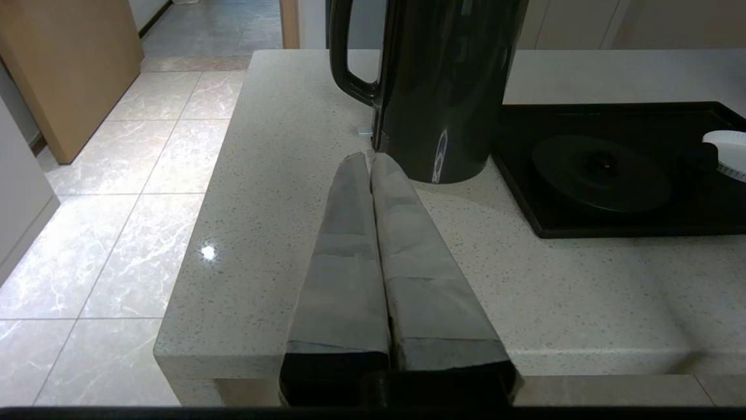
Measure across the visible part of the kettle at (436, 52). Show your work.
Real size ≈ 18.4 cm
Edges: (330, 17), (507, 76)
Size in pixels = √((507 - 330)² + (76 - 17)²) = 187 px
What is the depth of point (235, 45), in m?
3.298
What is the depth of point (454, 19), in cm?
36.8
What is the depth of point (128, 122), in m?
2.321
